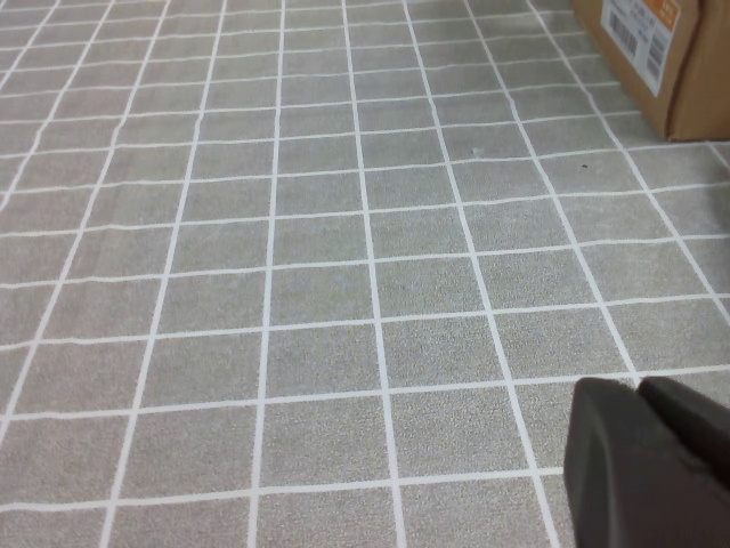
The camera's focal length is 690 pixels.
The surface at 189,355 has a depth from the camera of 0.29 meters.
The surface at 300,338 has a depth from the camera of 0.30 meters.
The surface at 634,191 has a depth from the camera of 0.36 meters.
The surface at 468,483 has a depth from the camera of 0.24 meters.
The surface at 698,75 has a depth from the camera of 0.36 meters.
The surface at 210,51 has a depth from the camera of 0.51 meters.
